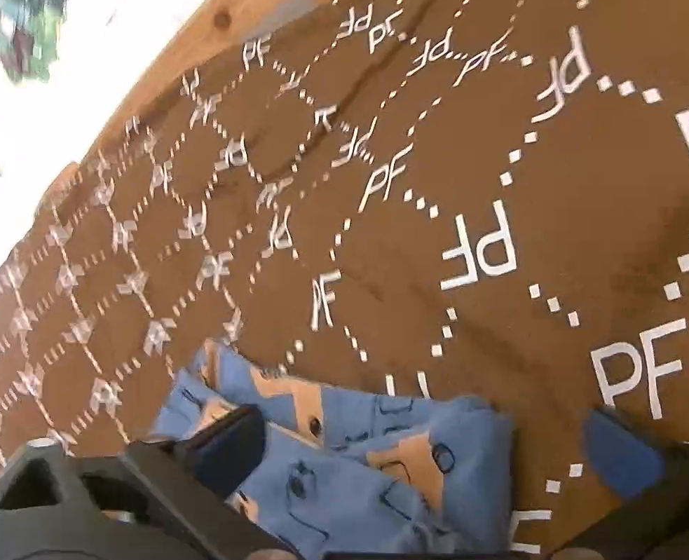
depth order the point at (x=549, y=280) vs the point at (x=294, y=283) - farther: point at (x=294, y=283)
the point at (x=530, y=64) or the point at (x=618, y=84) in front: point at (x=618, y=84)
the point at (x=676, y=219) z distance from camera (centimetres): 13.0
the point at (x=440, y=281) camera range (centimetres): 20.7
the point at (x=77, y=330) depth from viewpoint (centimetres): 43.1
